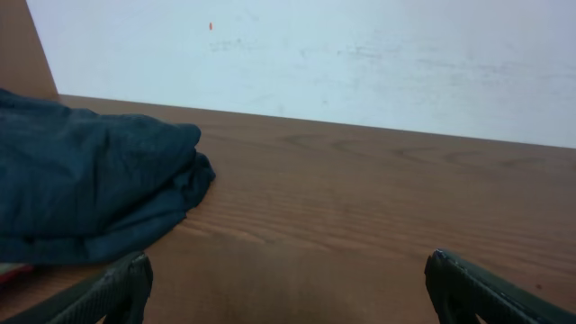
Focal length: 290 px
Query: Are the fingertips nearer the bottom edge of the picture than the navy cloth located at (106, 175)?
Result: Yes.
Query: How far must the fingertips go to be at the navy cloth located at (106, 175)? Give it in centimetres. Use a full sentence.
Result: The gap between the jaw tips and the navy cloth located at (106, 175) is about 23.3 centimetres.
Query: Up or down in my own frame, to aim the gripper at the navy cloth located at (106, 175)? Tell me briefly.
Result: Shift down.
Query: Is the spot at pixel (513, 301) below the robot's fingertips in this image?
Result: Yes.
